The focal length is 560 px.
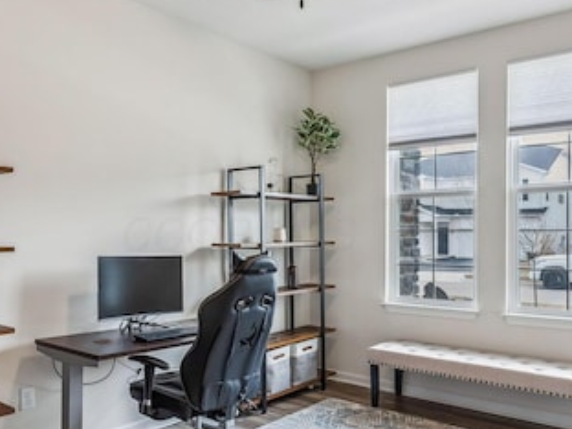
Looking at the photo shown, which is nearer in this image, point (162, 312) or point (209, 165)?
point (162, 312)

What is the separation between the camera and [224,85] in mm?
4201

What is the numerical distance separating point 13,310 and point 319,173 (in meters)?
2.88

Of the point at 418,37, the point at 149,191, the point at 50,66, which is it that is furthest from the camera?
the point at 418,37

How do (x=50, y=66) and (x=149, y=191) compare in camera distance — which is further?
(x=149, y=191)

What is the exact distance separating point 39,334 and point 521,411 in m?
3.16

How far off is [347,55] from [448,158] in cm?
117

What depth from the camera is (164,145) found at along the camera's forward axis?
3.71 m

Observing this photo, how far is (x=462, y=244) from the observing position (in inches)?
170

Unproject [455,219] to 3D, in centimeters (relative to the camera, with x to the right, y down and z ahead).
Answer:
(125, 4, 436)

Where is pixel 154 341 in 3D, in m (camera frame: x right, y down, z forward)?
(-0.68, 0.66, 2.86)

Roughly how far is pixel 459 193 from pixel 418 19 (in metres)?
1.28

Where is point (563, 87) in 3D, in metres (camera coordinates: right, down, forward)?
(1.81, -0.83, 3.92)

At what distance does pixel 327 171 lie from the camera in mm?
4966

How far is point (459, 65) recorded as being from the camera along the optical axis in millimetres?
4312

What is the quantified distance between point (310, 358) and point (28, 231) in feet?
7.99

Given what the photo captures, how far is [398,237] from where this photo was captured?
4.63 m

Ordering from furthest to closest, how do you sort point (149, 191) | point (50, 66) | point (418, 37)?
point (418, 37) > point (149, 191) > point (50, 66)

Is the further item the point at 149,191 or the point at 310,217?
the point at 310,217

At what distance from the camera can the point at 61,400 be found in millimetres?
2908

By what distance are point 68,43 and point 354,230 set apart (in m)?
2.66

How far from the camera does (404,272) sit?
4.62 meters

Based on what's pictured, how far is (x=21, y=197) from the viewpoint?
9.44ft
